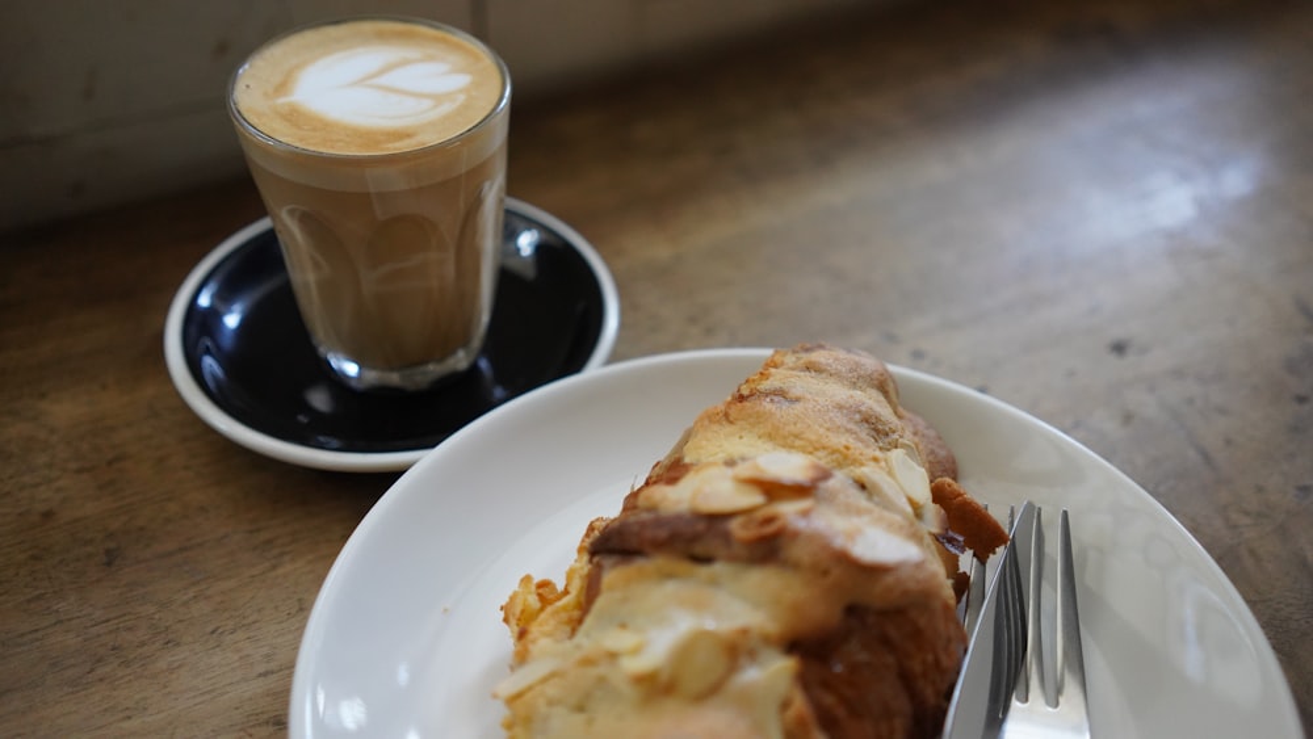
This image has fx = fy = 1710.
How far back from the lens is the point at (1077, 100) (m)? Digits only.
0.667

How far do you reckon the glass rim at (389, 154) is from the coffee foam at (366, 88) (m)? Digits only.
0.037

Range to the glass cup (m)? Digits only.
0.458

Looking at this photo, is the black saucer or the fork tine at (1035, 616) farther from where the picture was taken?
black saucer

